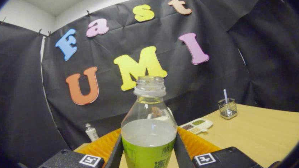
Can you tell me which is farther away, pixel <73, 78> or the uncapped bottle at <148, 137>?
pixel <73, 78>

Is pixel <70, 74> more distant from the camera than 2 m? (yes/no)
no

